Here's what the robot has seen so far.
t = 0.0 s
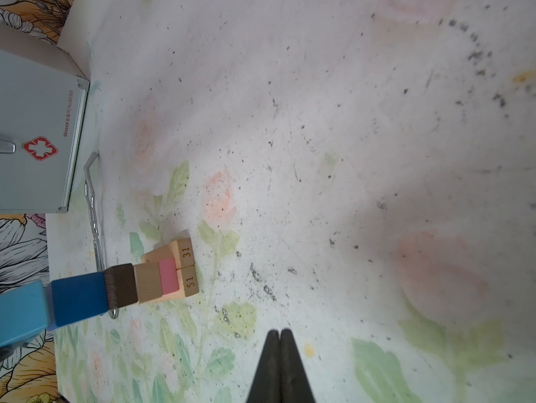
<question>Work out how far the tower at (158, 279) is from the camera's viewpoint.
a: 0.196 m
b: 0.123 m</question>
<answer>a</answer>
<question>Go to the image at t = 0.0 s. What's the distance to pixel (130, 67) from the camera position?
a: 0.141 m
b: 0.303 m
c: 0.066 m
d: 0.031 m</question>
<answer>b</answer>
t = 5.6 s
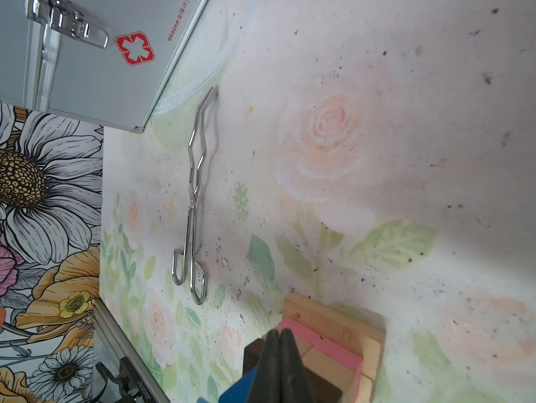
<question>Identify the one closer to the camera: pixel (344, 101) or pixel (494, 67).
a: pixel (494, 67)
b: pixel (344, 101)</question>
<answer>a</answer>
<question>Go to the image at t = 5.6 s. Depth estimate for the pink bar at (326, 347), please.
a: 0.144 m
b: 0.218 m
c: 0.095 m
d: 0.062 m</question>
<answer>a</answer>
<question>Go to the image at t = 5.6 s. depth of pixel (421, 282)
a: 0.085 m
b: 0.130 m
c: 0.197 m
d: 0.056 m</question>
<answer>b</answer>
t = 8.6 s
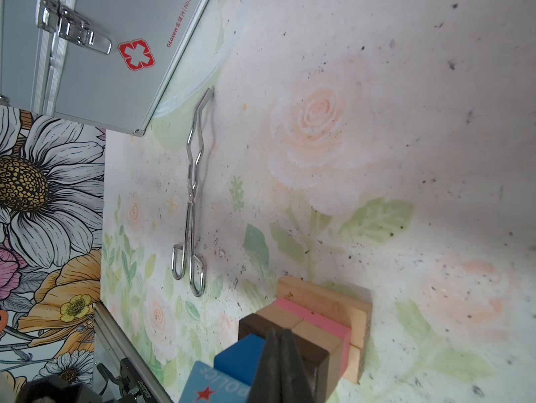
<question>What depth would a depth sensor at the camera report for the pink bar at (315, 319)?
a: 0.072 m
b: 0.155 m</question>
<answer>b</answer>
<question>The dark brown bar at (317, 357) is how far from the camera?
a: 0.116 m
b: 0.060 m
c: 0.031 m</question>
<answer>a</answer>
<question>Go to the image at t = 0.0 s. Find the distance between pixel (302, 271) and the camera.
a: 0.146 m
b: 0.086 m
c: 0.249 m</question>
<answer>a</answer>
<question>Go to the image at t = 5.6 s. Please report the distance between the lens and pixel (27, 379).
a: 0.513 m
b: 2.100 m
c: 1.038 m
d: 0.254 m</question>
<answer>a</answer>
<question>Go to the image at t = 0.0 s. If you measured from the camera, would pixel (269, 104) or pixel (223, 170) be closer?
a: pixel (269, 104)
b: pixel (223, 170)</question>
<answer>a</answer>
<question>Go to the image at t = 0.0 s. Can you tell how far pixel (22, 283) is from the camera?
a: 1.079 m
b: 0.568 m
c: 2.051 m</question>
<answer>b</answer>
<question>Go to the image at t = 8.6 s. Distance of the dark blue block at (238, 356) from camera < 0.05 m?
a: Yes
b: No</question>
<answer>b</answer>
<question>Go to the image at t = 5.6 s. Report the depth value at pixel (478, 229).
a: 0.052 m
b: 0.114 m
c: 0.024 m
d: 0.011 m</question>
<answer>b</answer>
